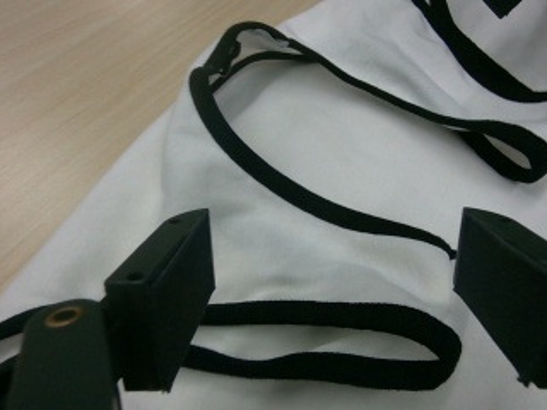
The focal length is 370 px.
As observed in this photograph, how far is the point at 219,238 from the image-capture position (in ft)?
0.513

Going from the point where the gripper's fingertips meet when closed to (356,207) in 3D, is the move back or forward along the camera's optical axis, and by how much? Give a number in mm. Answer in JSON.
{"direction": "forward", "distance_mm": 46}

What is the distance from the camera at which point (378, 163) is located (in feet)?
0.554

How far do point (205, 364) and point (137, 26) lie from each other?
227 mm

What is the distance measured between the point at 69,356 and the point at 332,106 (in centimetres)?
16.7

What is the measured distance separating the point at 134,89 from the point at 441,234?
183 millimetres

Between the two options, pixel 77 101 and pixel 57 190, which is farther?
pixel 77 101

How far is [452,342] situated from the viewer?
0.120 m

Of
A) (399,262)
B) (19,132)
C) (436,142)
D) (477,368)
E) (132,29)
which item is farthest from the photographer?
(132,29)

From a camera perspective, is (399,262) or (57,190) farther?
(57,190)

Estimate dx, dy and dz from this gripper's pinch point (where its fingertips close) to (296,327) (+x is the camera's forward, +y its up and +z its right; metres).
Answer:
(0.021, -0.037, -0.012)

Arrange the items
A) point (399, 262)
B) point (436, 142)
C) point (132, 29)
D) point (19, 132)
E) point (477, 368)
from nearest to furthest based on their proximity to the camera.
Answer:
point (477, 368) < point (399, 262) < point (436, 142) < point (19, 132) < point (132, 29)

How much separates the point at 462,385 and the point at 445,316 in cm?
2.3

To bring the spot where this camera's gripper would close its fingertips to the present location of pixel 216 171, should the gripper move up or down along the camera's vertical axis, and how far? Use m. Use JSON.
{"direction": "up", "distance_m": 0.021}

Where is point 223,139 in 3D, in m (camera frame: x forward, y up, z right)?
(0.160, 0.028, -0.021)

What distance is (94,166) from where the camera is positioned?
0.626 feet

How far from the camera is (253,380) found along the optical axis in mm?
125

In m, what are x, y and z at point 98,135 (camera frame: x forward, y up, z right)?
(0.202, 0.036, -0.091)

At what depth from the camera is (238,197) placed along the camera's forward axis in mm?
166

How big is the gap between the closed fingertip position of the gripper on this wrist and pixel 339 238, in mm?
40

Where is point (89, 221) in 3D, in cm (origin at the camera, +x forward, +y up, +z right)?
(17.2, -0.7, -8.1)

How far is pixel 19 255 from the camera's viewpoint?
16.7cm

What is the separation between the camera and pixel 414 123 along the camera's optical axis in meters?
0.180

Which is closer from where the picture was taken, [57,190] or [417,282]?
[417,282]

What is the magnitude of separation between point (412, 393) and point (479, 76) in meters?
0.159

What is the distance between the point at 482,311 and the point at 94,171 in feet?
0.584

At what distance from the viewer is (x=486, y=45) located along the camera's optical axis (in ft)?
0.681
